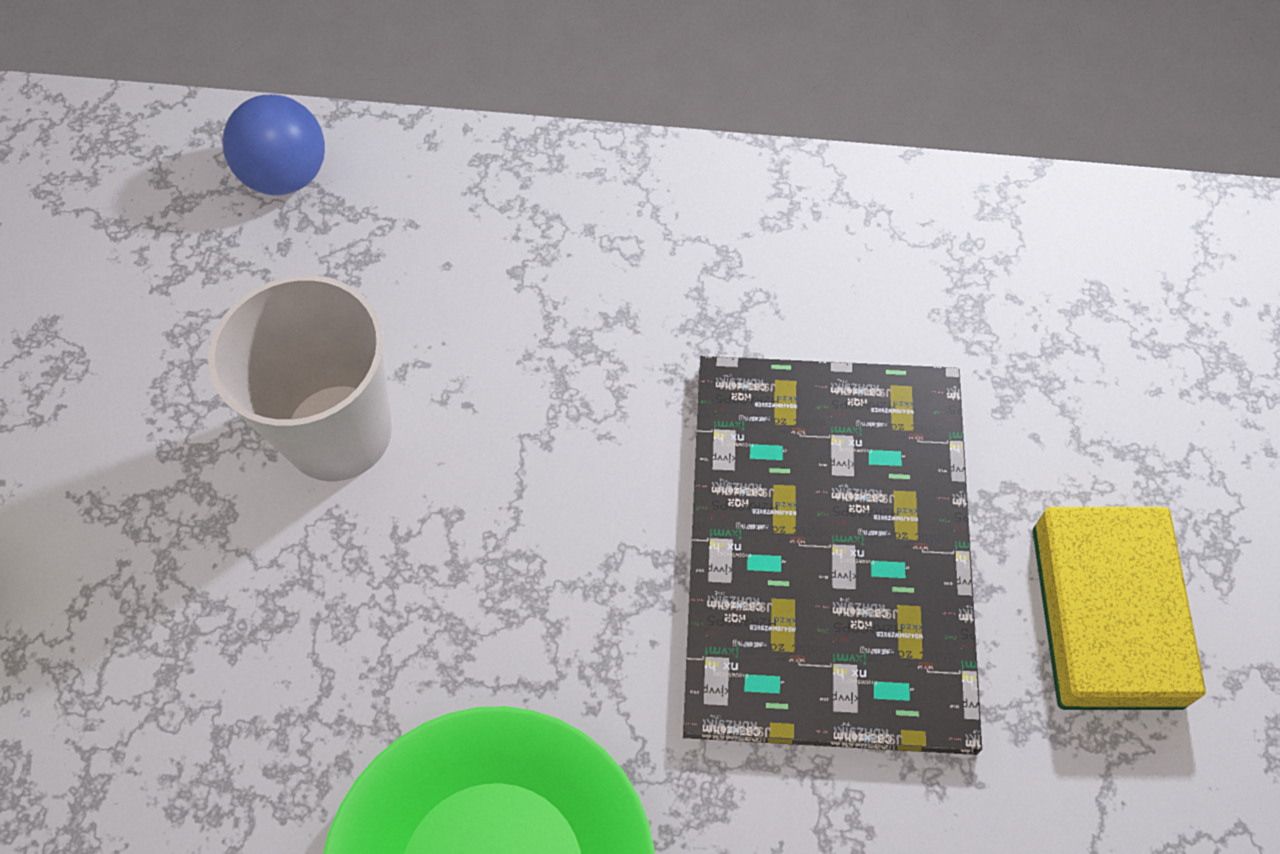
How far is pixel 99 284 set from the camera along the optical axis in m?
0.729

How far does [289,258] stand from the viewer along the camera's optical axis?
2.411 feet

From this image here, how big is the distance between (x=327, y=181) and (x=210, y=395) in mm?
151

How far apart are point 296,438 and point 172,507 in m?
0.108

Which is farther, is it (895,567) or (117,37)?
(117,37)

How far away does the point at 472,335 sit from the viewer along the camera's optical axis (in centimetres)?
71.0

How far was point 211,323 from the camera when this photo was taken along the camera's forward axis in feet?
2.349

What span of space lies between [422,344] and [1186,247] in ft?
1.429

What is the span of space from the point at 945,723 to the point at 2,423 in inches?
20.20

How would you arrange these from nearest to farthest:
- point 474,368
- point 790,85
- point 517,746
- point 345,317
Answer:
point 517,746 < point 345,317 < point 474,368 < point 790,85

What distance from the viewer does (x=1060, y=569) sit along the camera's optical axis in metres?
0.616

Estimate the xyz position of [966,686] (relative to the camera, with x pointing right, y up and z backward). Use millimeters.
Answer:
(154, -123, -606)

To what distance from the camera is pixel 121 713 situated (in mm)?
618

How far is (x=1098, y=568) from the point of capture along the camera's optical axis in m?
0.616

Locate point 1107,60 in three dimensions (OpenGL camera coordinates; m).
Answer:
(0.669, 0.524, -1.835)

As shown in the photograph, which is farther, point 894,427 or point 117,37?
point 117,37

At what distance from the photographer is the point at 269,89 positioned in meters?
1.831
